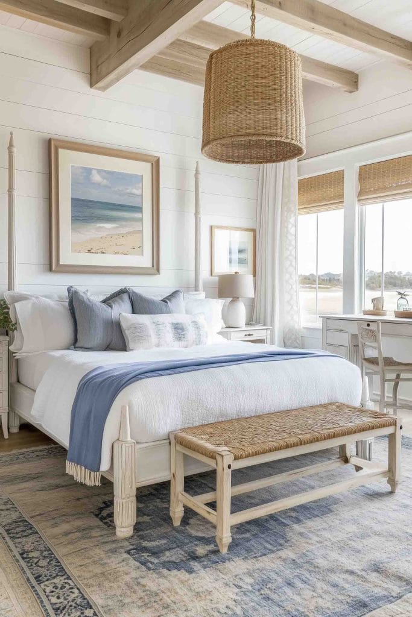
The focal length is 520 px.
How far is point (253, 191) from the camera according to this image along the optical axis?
565 centimetres

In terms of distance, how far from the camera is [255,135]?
7.55 feet

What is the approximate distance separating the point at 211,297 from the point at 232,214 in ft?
2.99

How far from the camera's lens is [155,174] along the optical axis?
487 cm

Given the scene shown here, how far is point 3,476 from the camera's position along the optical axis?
9.53ft

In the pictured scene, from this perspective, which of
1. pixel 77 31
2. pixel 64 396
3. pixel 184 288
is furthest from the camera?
pixel 184 288

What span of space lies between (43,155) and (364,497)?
3.52m

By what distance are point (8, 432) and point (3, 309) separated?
0.89 meters

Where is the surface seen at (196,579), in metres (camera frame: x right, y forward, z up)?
(-0.03, 1.88, -0.98)

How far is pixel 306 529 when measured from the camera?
227 centimetres

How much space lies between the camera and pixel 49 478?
288 centimetres

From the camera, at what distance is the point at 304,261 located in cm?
564

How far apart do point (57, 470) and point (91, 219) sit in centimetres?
227

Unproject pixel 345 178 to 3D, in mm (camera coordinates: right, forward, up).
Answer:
(1345, 5035, 1261)

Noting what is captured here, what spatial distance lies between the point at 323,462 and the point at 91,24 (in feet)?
11.6

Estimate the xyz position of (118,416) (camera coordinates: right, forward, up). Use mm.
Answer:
(-380, 2268, -471)

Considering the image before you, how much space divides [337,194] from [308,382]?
111 inches

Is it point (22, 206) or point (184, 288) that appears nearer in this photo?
point (22, 206)

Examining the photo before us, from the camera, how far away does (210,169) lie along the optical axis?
531cm

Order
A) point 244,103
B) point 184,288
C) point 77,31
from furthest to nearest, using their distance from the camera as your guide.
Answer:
point 184,288
point 77,31
point 244,103

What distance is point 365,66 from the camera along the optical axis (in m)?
4.77

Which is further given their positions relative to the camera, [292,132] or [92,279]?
[92,279]

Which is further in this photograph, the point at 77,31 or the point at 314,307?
the point at 314,307
